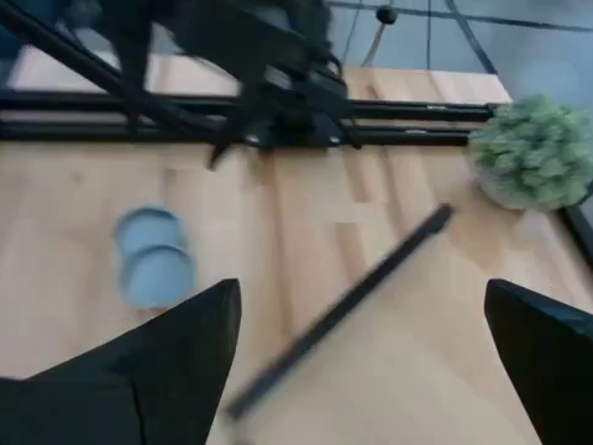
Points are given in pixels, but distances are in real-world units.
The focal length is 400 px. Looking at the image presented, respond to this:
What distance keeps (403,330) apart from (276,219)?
0.250 metres

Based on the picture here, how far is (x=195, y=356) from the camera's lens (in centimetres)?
7.9

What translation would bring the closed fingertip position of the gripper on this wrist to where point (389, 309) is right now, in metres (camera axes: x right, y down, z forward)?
(0.043, 0.040, 0.159)

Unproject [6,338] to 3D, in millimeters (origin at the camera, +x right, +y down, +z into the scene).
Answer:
(-256, 103, 377)

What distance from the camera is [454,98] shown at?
0.649 metres

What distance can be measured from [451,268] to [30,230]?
1.377 feet

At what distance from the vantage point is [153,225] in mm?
423

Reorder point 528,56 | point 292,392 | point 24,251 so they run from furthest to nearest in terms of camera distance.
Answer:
point 528,56 → point 24,251 → point 292,392

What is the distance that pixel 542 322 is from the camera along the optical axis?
7.9cm

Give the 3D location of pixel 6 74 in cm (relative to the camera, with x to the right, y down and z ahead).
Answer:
(-38.1, -19.5, 56.4)

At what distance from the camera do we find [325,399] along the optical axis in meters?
0.230

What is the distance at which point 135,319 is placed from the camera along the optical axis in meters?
0.396

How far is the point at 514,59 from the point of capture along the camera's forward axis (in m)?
2.424

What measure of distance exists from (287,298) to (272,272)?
0.112ft

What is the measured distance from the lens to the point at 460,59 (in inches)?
92.26

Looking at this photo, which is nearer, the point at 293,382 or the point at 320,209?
the point at 293,382

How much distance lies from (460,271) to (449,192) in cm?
26.8

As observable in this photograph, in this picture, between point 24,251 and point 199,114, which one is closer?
point 24,251

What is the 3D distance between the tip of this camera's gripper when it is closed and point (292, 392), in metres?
0.148

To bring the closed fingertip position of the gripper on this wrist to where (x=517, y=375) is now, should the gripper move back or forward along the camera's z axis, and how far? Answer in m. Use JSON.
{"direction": "back", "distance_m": 0.019}

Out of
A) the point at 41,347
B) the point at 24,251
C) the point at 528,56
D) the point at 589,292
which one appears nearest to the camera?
the point at 41,347

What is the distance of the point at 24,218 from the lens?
448mm

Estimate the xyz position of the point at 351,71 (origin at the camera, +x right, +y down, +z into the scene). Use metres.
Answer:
(0.093, -0.252, 0.661)

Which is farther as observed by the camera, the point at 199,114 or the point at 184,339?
the point at 199,114

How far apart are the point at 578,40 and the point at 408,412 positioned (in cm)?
345.7

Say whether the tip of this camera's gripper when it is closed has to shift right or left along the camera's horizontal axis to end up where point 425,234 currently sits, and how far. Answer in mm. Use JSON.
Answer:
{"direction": "right", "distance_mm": 66}

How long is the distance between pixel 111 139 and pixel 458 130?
480 millimetres
